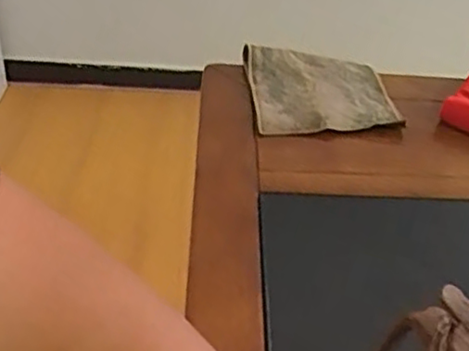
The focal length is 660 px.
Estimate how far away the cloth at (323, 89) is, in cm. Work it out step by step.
Edge pixels: (243, 47), (404, 121)
Real span ≈ 22.8 cm
Apparent span = √((404 - 243)² + (121 - 47)²) = 177 px
Depth = focal length · real span / apparent span = 660 · 22.8 / 177 = 85.0 cm
